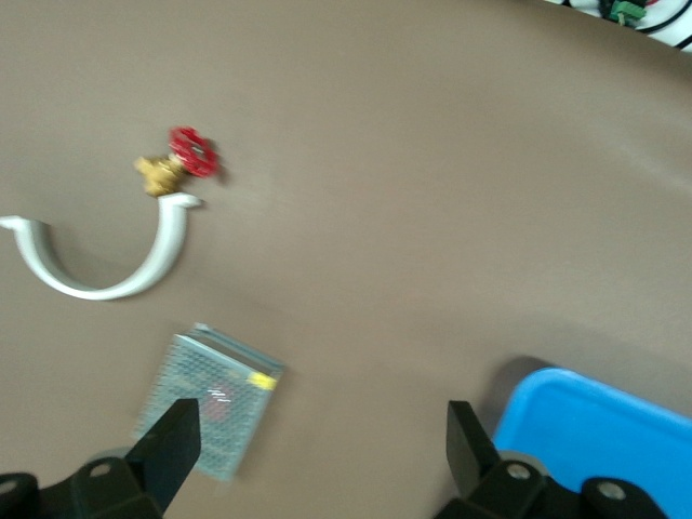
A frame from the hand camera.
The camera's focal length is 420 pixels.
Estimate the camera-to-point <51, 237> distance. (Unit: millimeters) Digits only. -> 438
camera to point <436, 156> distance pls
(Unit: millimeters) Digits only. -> 405
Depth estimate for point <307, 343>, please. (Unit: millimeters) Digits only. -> 419
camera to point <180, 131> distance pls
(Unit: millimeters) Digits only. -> 387
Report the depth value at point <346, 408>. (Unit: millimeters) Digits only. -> 417
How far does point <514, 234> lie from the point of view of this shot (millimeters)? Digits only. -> 401
